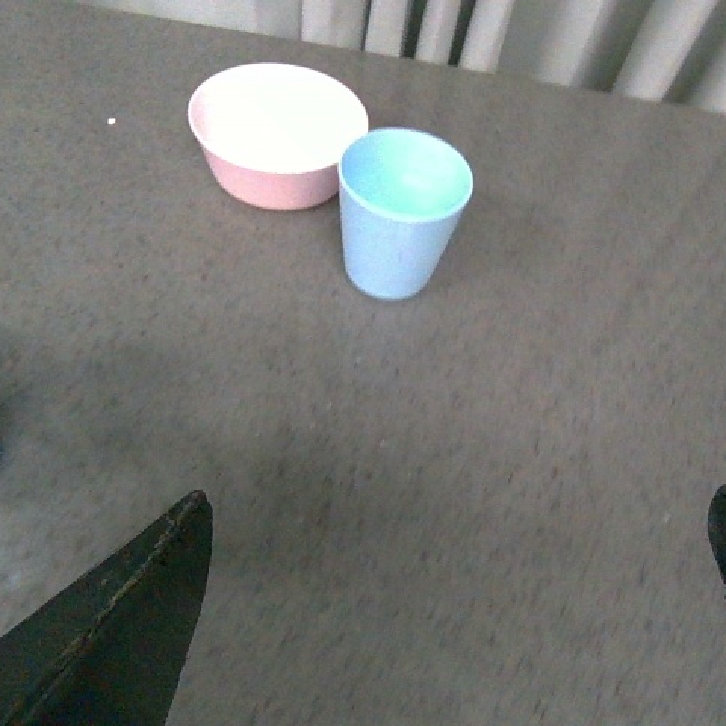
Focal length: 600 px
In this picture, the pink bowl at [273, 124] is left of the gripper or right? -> left
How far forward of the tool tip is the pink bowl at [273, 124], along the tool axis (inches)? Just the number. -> 16.2
